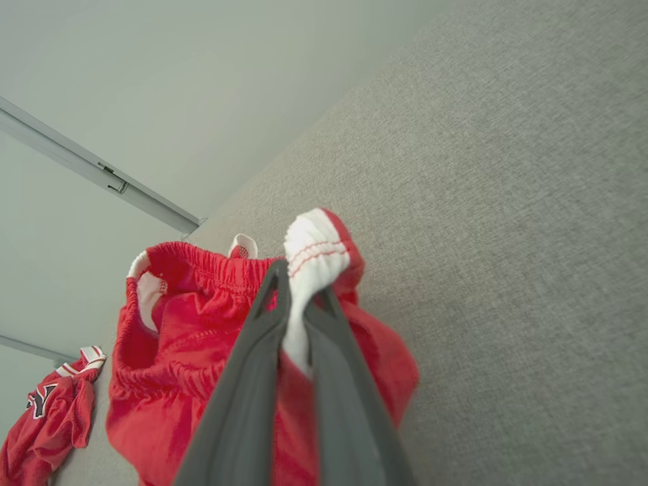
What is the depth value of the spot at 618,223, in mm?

The depth is 132 mm.

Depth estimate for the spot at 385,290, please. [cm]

Its depth is about 17.9 cm.

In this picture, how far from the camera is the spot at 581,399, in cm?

11.6 cm, roughly.

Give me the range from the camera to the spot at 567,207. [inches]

Roughly 5.7 in from the viewpoint.

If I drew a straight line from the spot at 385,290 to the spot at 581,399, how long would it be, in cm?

approx 8.6 cm

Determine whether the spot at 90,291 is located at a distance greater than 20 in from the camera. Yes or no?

yes

